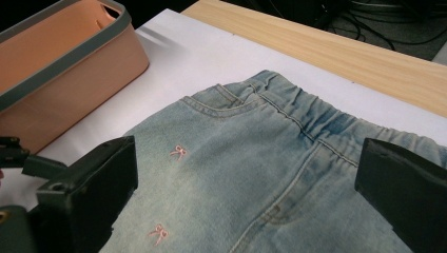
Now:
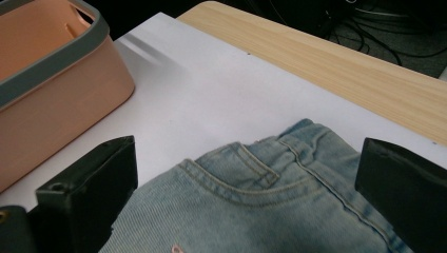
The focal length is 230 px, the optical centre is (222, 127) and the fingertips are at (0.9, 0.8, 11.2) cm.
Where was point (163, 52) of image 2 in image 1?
[170, 37]
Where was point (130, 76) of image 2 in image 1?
[145, 55]
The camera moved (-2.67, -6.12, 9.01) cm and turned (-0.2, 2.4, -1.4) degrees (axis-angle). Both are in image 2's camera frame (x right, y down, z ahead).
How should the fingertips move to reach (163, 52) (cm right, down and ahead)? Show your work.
In image 1: (170, 37)
Lens distortion: small
With the camera's turn undone = (170, 37) rotated by (0.2, -2.4, 1.4) degrees = (162, 34)
Shift in y = 34 - 52 = -18 px
Pixels from centre = 34 - 127 = -93 px
Depth = (focal length * move down - pixels from centre * move ahead) / shift = (230 * (-6.12) - (-93) * 9.01) / (-18) = (-1407.6 - (-837.93)) / (-18) = -569.67 / (-18) = 31.6 cm
Right of the camera = (x - centre x) * depth / focal length = (163 - 222) * 31.6 / 230 = -8.1 cm
Down from the camera = (y - centre y) * depth / focal length = (52 - 127) * 31.6 / 230 = -10.3 cm
From the fingertips = (right, down, depth) - fingertips = (-8.1, -10.3, 31.6) - (0.9, 0.8, 11.2) = (-9.0, -11.1, 20.4) cm
If I closed now, would that point be between the fingertips? no
